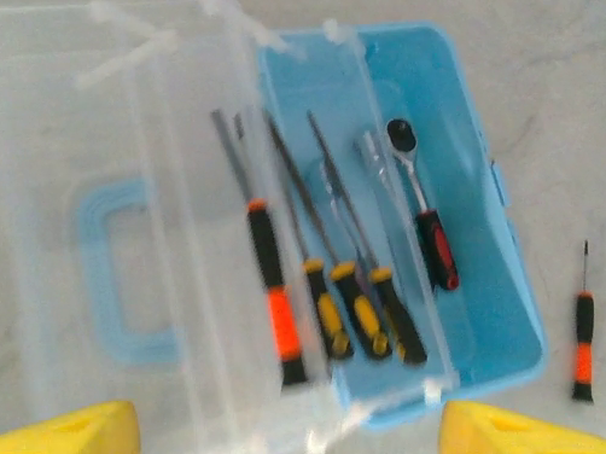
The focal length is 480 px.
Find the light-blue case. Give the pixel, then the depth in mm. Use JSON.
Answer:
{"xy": [479, 307], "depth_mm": 364}

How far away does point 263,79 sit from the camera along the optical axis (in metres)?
0.31

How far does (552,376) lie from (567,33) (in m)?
0.35

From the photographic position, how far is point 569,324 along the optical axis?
0.42 meters

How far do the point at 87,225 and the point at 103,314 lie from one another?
0.209ft

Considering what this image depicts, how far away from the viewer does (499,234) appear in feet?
1.11

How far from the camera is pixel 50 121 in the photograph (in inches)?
13.28

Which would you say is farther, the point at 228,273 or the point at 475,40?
the point at 475,40

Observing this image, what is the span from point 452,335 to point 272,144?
0.21 metres

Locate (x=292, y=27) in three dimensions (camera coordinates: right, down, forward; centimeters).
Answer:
(-0.9, -17.2, 41.5)

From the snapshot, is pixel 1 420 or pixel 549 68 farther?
pixel 549 68

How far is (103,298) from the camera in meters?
0.32

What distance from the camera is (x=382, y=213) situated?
0.39 meters

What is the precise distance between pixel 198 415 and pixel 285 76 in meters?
0.25

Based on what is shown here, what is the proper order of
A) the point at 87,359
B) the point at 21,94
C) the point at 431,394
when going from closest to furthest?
1. the point at 431,394
2. the point at 87,359
3. the point at 21,94

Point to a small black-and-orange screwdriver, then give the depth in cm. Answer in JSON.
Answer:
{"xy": [582, 343], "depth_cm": 40.8}

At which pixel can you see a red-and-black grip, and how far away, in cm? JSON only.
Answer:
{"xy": [427, 228], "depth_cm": 38.0}

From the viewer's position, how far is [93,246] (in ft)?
1.06

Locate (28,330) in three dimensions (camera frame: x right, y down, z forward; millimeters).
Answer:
(-181, 68, 300)

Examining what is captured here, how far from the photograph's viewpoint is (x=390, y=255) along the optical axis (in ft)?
1.26
